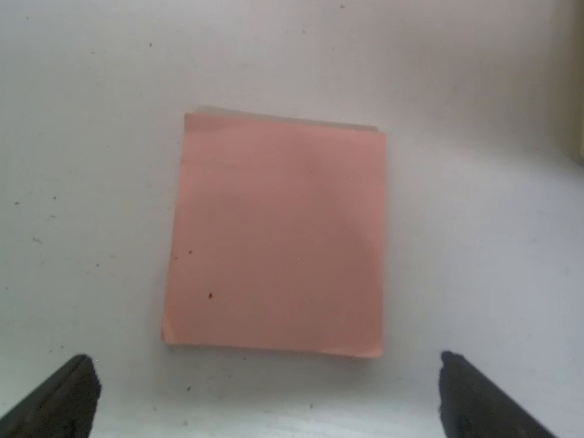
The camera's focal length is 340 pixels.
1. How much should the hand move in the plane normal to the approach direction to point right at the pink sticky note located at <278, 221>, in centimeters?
Right by 0.1 cm / up by 2.0 cm
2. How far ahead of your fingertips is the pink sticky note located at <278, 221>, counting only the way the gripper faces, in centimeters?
4.1 cm
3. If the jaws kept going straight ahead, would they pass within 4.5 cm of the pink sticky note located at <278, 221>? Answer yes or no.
Yes
